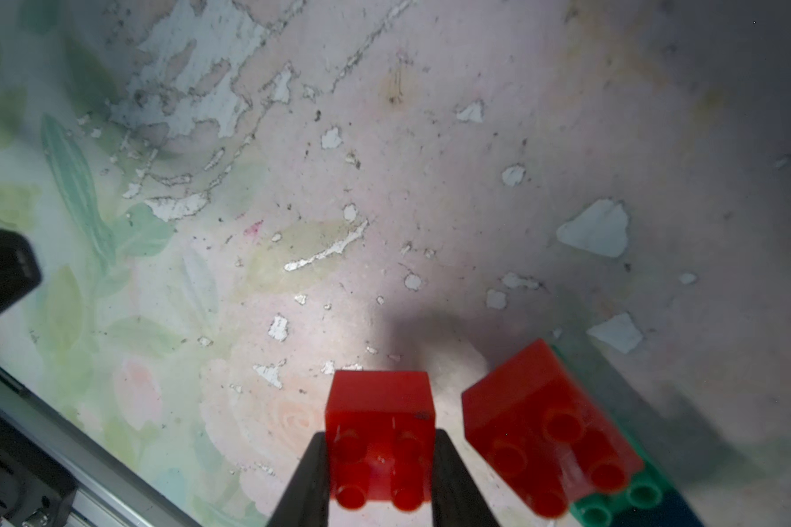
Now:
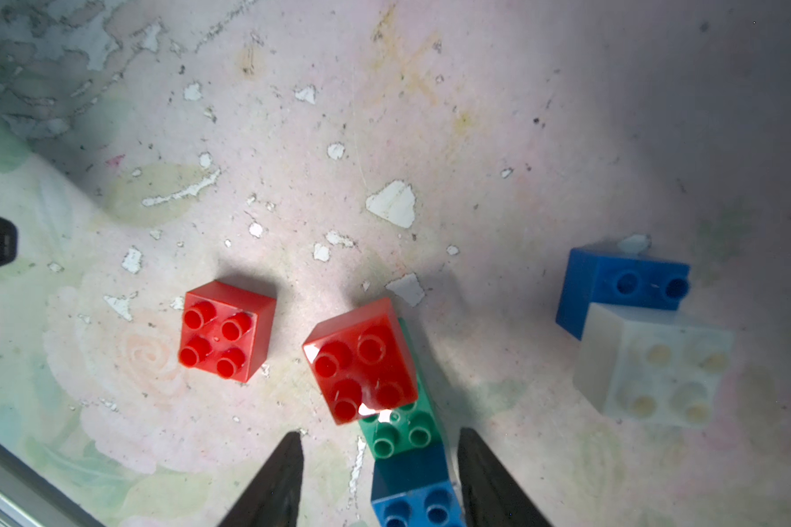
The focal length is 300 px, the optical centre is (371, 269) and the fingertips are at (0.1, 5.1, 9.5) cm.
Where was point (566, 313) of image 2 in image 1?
out of view
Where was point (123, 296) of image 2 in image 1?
[272, 364]
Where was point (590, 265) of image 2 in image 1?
out of view
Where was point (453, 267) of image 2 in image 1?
[688, 300]
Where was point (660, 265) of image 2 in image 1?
out of view
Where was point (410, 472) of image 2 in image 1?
out of view
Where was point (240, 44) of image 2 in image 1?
[385, 70]
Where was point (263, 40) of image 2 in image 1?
[413, 58]
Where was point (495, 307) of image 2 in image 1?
[757, 346]
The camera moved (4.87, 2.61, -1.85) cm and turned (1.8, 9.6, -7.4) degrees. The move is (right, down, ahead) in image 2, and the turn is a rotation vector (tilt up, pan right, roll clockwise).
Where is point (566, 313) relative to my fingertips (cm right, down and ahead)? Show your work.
Match in image 1: out of view, so can't triangulate
Depth ≈ 12.5 cm
Right of the camera = (x - centre x) × depth / focal length = (566 - 371) × 12.5 / 300 = 8.1 cm
Down from the camera = (y - centre y) × depth / focal length = (313 - 269) × 12.5 / 300 = 1.8 cm
Offset = (right, down, depth) - fingertips = (8.1, 1.8, 12.5) - (0.1, 5.1, 9.5) = (8.0, -3.3, 3.0) cm
Between the fingers? no
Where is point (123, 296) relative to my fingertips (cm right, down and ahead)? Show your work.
Match in image 1: (272, 364)
Lens distortion: small
With the camera's turn undone = (272, 364) rotated by (-1.8, -9.6, 7.4) degrees = (198, 364)
Parallax in x = 198 - 123 = 75 px
Pixels from centre = 198 - 371 = -173 px
Depth = (focal length × move right - pixels from centre × move ahead) / parallax = (300 × 4.87 - (-173) × (-1.85)) / 75 = (1461 - 320.05) / 75 = 1140.95 / 75 = 15.2 cm
Right of the camera ≈ -12.6 cm
Down from the camera ≈ 1.2 cm
Offset = (right, down, depth) - fingertips = (-12.6, 1.2, 15.2) - (0.1, 5.1, 9.5) = (-12.7, -3.9, 5.7) cm
Between the fingers? no
